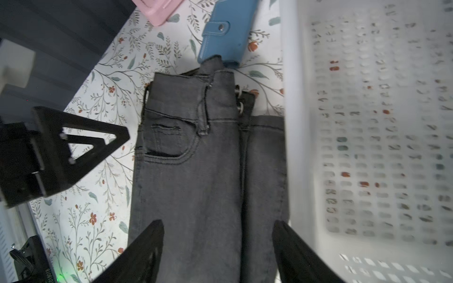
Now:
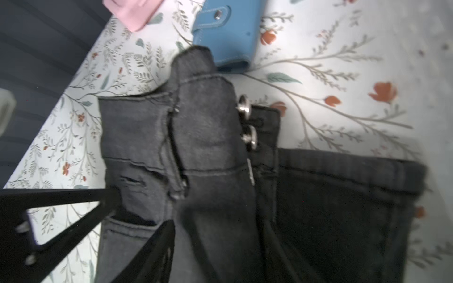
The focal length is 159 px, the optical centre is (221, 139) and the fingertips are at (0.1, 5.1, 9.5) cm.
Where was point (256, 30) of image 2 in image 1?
[245, 42]
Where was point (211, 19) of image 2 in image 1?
[216, 29]
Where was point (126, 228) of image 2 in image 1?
[158, 159]
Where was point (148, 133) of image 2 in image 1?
[189, 97]
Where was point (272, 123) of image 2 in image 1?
[250, 102]
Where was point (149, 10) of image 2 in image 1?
[169, 10]
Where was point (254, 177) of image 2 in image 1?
[238, 129]
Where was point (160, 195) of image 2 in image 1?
[191, 133]
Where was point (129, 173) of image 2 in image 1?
[167, 122]
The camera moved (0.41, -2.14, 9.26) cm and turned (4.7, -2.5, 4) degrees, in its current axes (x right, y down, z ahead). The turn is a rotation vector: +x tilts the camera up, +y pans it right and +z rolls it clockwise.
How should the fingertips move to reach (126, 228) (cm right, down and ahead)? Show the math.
Same point in image 1: (158, 159)
Lens distortion: small, but non-square pixels can throw off triangulation
Estimated depth ≈ 14.3 cm
Right of the camera ≈ -8.6 cm
Down from the camera ≈ 7.5 cm
Offset = (right, down, depth) − fingertips = (-8.6, 7.5, 14.3) − (0.1, 5.1, 9.5) = (-8.7, 2.4, 4.8) cm
Between the fingers? no
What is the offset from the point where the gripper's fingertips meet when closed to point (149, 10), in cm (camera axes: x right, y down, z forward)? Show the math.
Same point in image 1: (169, 10)
Lens distortion: small, but non-square pixels can throw off triangulation
Estimated depth ≈ 21.6 cm
Right of the camera ≈ -9.8 cm
Down from the camera ≈ -16.5 cm
Offset = (right, down, depth) − fingertips = (-9.8, -16.5, 21.6) − (0.1, 5.1, 9.5) = (-9.9, -21.6, 12.1) cm
Between the fingers? no
